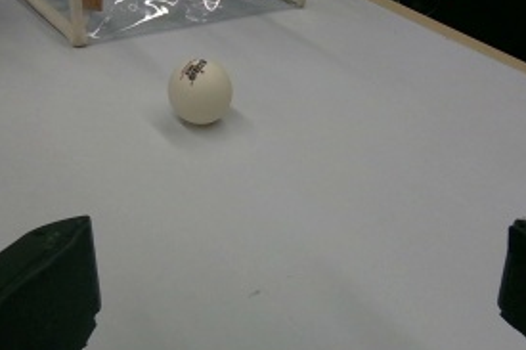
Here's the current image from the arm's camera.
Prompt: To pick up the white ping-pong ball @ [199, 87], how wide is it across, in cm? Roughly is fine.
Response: Approx. 4 cm

